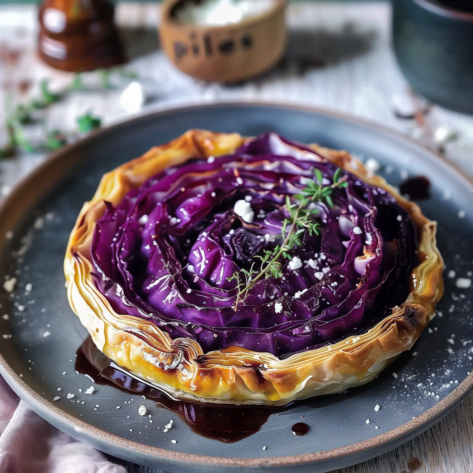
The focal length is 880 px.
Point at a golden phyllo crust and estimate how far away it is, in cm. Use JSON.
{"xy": [242, 362], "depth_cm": 38.9}
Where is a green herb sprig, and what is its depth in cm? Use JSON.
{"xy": [294, 232], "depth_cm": 42.0}
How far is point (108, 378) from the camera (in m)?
0.413
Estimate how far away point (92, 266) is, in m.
0.425
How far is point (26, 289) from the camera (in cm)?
45.7
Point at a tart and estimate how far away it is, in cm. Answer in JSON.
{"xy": [251, 269], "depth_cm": 40.7}
